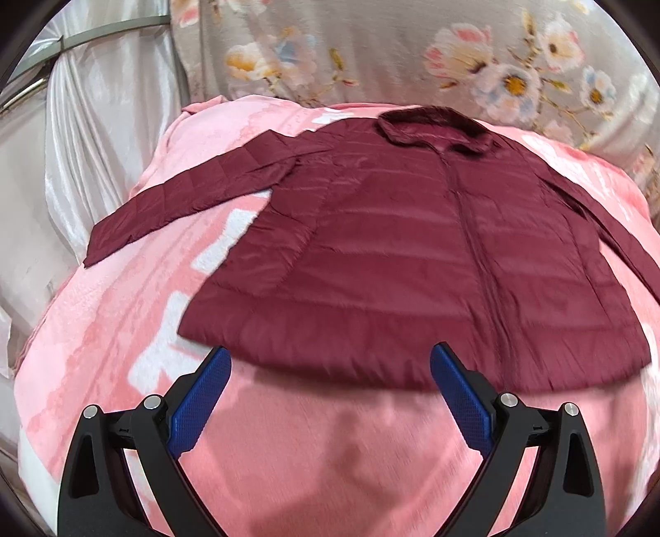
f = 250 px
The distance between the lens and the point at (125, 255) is 12 inches.
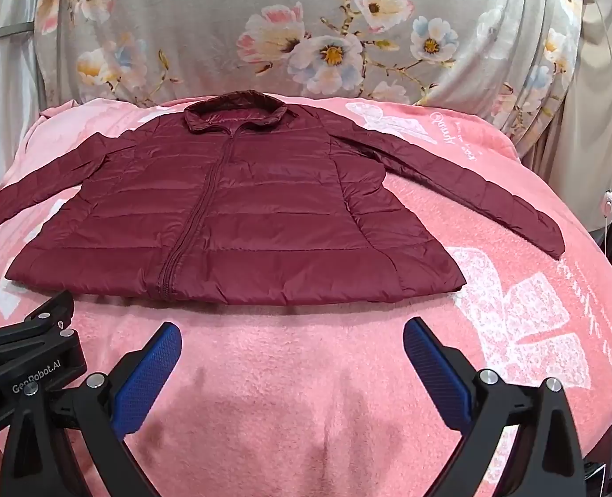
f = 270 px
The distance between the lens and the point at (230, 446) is 5 inches.
